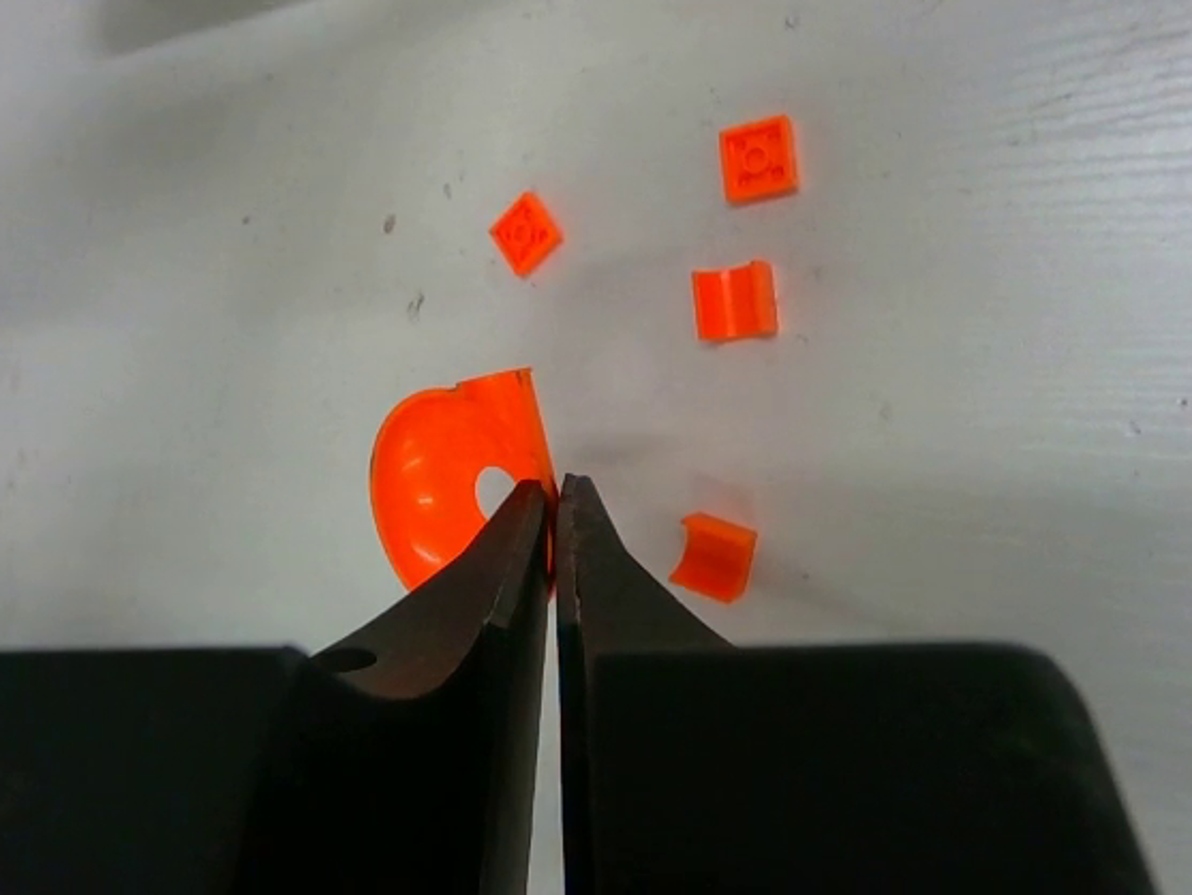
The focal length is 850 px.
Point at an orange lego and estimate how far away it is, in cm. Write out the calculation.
Position in the image: (760, 168)
Endpoints: (754, 122), (764, 198)
Size in pixels = sqrt((764 - 754)**2 + (198 - 122)**2) = 77 px
Physical size ~ 1.7 cm
Depth = focal length * physical size / size in pixels = 850 * 1.7 / 77 = 18.8 cm
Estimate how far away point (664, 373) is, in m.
0.206
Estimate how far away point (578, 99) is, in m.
0.217
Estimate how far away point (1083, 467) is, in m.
0.159
